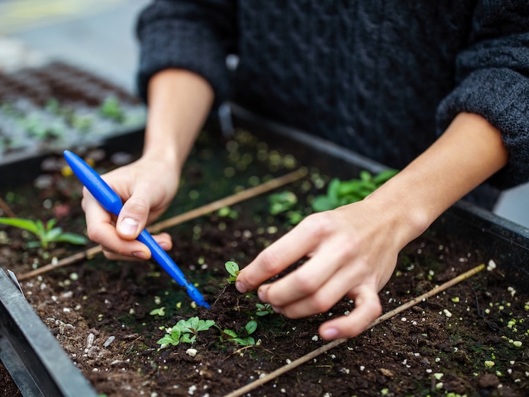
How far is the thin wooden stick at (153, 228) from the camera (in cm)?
81.1
